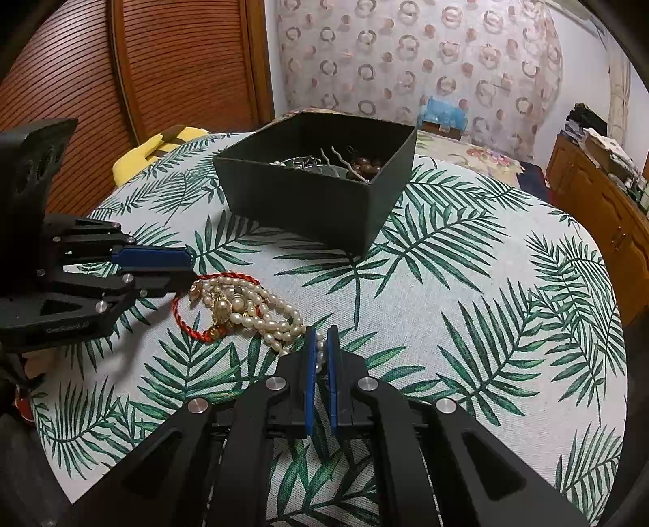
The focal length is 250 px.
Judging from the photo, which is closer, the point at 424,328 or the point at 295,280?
the point at 424,328

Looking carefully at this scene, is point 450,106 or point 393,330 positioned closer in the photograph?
point 393,330

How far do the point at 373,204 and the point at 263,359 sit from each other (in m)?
0.10

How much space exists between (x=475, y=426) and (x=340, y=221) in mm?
128

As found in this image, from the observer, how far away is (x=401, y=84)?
144.6cm

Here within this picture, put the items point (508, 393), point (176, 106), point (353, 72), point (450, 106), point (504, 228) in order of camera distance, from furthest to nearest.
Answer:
point (353, 72), point (450, 106), point (176, 106), point (504, 228), point (508, 393)

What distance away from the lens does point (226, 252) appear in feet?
0.57

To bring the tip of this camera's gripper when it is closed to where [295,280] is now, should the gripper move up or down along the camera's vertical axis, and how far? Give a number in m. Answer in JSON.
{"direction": "up", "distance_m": 0.032}

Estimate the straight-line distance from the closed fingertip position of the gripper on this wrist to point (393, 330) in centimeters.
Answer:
3.7

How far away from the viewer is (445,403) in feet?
0.21

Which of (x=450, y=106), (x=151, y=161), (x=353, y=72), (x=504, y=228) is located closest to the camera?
(x=504, y=228)

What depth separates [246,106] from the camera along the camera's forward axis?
1061mm

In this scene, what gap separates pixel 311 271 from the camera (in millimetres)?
159

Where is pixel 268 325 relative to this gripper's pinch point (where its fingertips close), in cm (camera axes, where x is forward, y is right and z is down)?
(0.1, -3.1, -0.9)

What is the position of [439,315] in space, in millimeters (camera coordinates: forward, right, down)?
(133, 67, 24)

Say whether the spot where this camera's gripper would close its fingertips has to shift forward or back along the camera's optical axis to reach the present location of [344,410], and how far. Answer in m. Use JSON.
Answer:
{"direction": "back", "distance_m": 0.060}

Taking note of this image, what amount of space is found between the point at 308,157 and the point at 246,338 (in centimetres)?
19.3

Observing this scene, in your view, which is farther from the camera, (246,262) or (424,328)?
(246,262)

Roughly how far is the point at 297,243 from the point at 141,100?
950 mm

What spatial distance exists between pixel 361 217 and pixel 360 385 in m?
0.09

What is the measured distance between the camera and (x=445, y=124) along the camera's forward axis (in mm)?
1424

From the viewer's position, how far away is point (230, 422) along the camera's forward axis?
63 mm

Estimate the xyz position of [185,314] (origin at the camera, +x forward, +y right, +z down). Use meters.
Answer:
(0.142, -0.089, 0.027)

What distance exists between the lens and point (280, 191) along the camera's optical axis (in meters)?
0.16

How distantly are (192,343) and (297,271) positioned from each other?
8.0 cm

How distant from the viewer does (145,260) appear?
127 millimetres

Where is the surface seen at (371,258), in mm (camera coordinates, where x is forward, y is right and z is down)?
(164, 32, -10)
